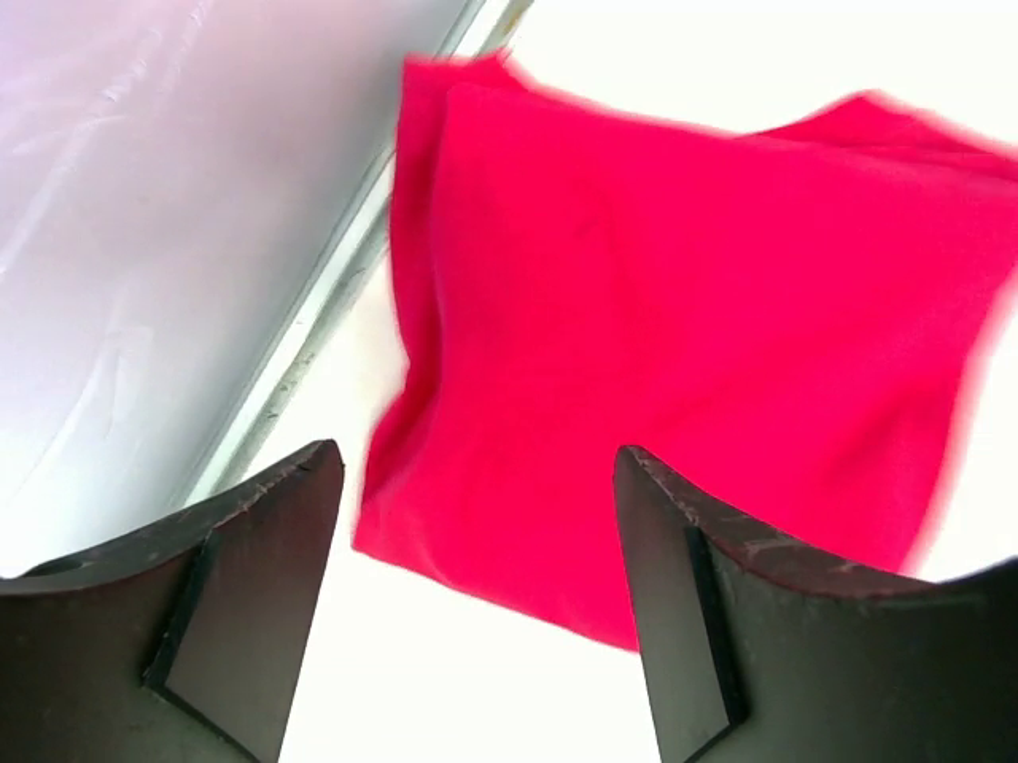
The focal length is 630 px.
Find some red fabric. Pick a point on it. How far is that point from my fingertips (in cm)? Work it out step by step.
Where the fingertips would meet: pixel (474, 457), depth ≈ 14.9 cm
Red fabric: pixel (754, 309), depth ≈ 25.9 cm
Forward = object depth − fingertip depth = 25.9 − 14.9 = 11.0 cm
Right of the fingertips ≈ 11.3 cm
Down from the fingertips ≈ -4.9 cm
Straight-line distance = √(forward² + right² + down²) = √(11.0² + 11.3² + (-4.9)²) = 16.5 cm
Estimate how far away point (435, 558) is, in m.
0.30
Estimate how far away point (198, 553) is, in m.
0.08
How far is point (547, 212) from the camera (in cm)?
27.0
